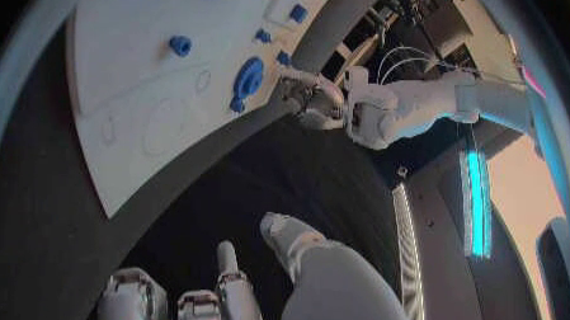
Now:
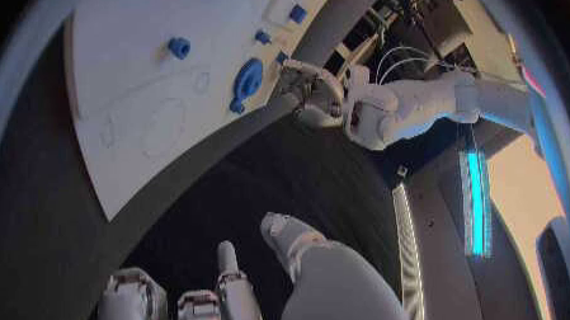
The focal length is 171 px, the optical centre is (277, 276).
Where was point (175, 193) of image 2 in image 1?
[175, 192]
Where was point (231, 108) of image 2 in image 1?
[232, 107]
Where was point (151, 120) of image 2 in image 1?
[152, 117]
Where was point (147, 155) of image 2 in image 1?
[148, 153]
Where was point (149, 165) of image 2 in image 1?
[149, 164]
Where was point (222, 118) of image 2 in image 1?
[223, 117]
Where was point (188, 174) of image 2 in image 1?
[188, 173]
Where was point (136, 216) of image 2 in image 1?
[136, 215]
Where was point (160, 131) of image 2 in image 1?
[161, 129]
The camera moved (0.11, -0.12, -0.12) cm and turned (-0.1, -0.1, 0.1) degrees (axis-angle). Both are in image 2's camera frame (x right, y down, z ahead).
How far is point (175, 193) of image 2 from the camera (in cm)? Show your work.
In image 1: (175, 192)
Lens distortion: too large to triangulate
Depth by eye ~ 26.3 cm
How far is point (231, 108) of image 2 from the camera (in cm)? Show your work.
In image 1: (232, 107)
Lens distortion: too large to triangulate
Depth by eye ~ 22.2 cm
